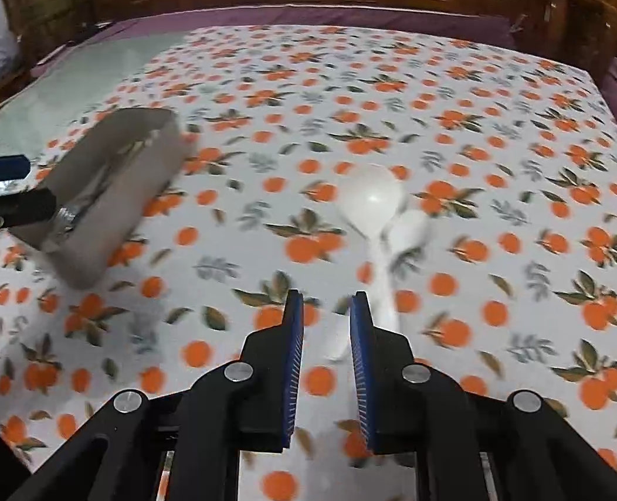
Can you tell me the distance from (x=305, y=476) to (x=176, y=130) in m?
0.339

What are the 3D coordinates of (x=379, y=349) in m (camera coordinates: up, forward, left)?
(-0.026, 0.091, -0.018)

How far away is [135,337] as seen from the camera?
0.254 metres

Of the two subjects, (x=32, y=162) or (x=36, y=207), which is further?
(x=32, y=162)

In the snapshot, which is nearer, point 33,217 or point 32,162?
point 33,217

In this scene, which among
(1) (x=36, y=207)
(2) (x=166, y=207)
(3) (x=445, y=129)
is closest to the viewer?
(1) (x=36, y=207)

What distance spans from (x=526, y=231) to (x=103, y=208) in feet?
1.218

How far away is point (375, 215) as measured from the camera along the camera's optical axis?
0.289 meters

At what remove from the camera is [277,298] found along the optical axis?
266mm

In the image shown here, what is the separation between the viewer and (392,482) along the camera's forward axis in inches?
7.01

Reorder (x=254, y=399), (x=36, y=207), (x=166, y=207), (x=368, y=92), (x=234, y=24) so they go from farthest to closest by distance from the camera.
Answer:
1. (x=234, y=24)
2. (x=368, y=92)
3. (x=166, y=207)
4. (x=36, y=207)
5. (x=254, y=399)

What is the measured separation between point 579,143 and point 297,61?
0.433 meters

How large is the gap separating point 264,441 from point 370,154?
32.5 cm

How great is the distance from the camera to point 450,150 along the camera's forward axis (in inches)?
13.64

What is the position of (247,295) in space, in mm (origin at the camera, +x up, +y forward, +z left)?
(-34, 269, 46)

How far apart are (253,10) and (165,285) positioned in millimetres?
1244

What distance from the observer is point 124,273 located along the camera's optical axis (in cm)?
29.3

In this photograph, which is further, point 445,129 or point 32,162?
point 32,162

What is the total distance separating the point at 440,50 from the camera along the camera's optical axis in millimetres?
510

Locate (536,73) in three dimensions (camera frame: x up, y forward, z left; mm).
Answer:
(283, 453, -374)

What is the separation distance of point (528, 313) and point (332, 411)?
15.7cm

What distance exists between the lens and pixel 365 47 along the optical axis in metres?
0.534

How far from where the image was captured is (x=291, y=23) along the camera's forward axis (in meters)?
0.970
